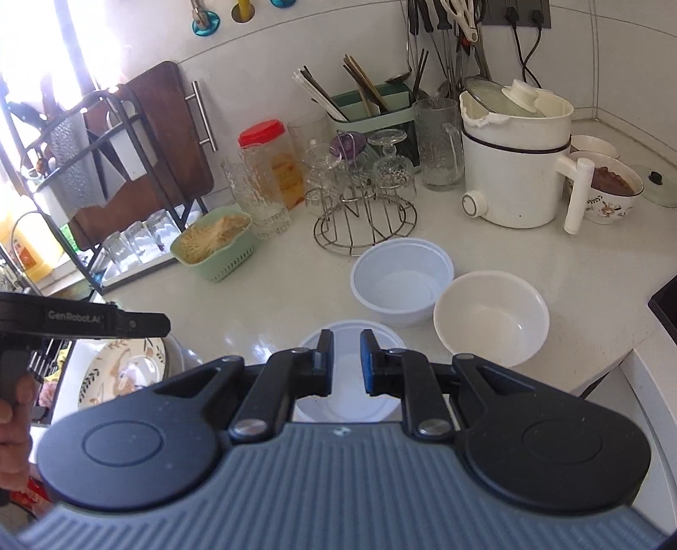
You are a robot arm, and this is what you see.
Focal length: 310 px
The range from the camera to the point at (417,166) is 587 millimeters.
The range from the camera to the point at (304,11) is 455 millimeters.
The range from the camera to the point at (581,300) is 299 millimeters.
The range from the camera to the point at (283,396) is 68 millimeters.
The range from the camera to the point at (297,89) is 550 millimeters.
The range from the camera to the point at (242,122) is 567 millimeters.
